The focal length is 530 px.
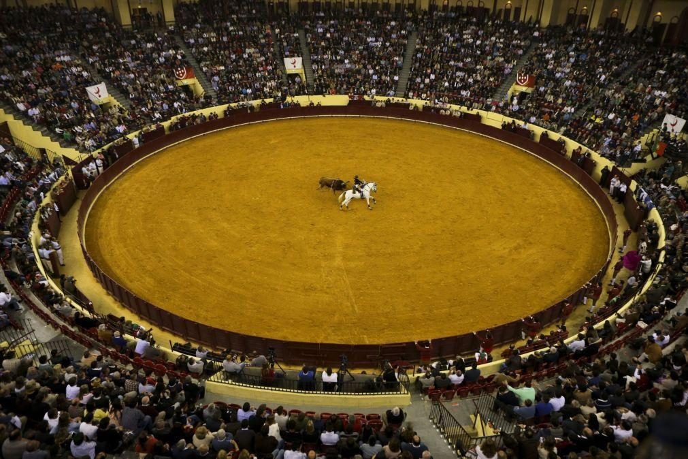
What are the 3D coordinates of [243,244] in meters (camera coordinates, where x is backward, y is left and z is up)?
(-24.84, 4.71, -0.69)

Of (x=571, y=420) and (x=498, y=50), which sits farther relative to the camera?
(x=498, y=50)

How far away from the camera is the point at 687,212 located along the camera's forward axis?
24281mm

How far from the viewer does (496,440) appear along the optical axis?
12.8 metres

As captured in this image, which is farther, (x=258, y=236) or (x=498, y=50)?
(x=498, y=50)

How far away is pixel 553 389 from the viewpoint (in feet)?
45.0

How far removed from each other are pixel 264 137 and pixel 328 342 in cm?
2304

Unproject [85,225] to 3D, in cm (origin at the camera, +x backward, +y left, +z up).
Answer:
(-2717, 1332, 23)

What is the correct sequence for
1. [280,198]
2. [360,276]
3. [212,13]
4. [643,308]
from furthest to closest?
[212,13] > [280,198] > [360,276] > [643,308]

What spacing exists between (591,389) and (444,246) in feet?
38.9

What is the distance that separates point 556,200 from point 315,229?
1414 cm

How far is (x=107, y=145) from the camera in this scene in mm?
34406

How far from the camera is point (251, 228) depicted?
2617cm

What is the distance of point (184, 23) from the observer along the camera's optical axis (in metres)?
49.1

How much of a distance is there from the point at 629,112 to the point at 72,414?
36.4 meters

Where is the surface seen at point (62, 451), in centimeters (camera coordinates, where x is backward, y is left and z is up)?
(-1071, 571, -450)

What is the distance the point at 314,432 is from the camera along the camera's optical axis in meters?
11.9

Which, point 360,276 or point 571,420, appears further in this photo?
point 360,276

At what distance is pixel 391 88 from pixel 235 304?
29486mm

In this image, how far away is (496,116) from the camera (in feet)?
131

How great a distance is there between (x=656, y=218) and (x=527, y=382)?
586 inches

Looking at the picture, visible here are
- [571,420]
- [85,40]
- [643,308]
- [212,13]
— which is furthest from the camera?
[212,13]

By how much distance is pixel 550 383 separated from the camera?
15.4 meters
